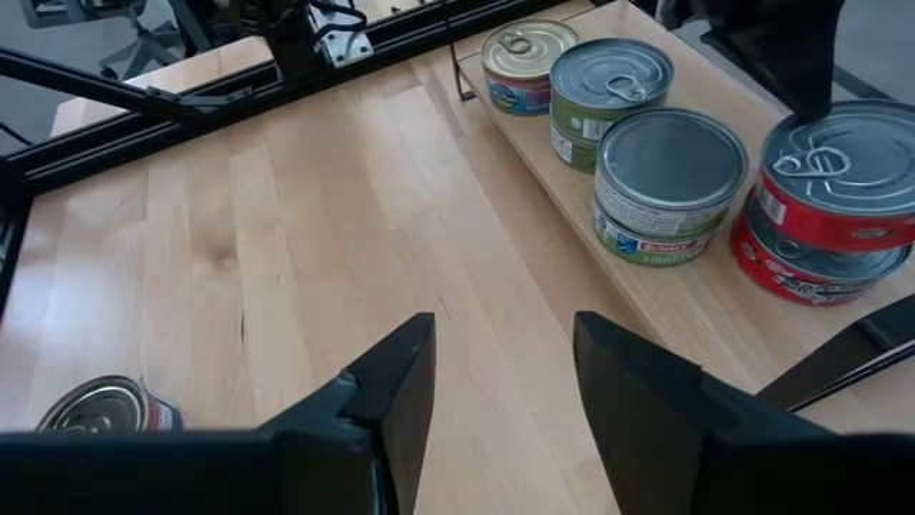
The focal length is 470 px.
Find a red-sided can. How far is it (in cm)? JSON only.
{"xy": [821, 278], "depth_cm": 26.3}
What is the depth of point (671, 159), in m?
0.282
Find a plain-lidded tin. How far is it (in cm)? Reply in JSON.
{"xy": [837, 176], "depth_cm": 24.0}
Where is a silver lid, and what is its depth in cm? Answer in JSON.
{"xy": [611, 73], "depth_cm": 33.5}
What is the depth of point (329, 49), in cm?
56.1
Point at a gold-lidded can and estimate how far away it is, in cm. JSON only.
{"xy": [109, 405], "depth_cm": 32.2}
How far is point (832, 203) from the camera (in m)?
0.233
